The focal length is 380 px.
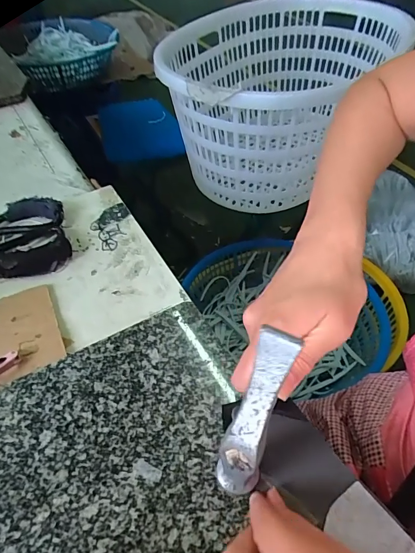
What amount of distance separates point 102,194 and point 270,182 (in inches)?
18.29

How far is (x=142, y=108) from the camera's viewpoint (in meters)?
1.26

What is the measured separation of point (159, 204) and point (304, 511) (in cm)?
145.1

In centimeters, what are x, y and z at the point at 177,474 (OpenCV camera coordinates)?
(-2.2, 14.4, 27.5)

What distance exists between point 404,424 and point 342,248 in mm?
225

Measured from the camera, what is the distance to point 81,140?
5.334 ft

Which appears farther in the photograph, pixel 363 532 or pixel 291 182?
pixel 291 182

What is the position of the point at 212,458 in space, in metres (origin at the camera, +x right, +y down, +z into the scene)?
(0.004, 0.136, 0.281)

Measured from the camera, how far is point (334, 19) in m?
1.00

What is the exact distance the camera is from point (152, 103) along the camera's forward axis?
4.158 ft

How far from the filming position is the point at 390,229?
122.4 cm

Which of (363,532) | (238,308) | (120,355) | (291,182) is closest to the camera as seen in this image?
(363,532)

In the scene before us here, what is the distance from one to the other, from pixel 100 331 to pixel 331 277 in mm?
229

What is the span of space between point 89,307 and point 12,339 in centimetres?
7.7

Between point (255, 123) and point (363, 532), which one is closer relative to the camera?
point (363, 532)

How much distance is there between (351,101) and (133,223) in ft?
0.92

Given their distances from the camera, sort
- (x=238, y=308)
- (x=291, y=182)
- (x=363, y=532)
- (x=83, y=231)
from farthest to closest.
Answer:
(x=238, y=308) > (x=291, y=182) > (x=83, y=231) > (x=363, y=532)

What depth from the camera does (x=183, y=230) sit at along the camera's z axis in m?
1.59

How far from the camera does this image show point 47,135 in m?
0.71

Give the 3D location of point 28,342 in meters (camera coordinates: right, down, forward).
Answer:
(-0.173, 0.064, 0.365)

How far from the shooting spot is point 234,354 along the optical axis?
983mm

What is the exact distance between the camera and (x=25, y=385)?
321mm

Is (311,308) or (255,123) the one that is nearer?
(311,308)
